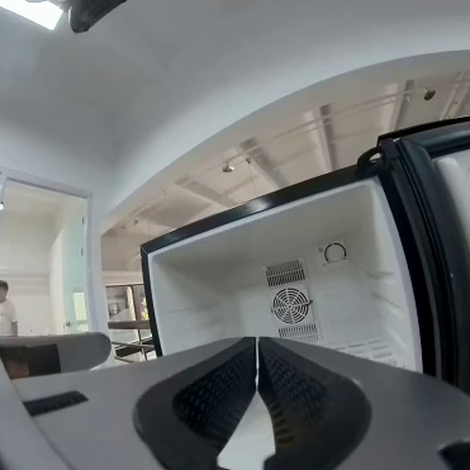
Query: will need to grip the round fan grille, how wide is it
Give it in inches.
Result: 3.1
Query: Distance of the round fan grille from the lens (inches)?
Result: 16.0
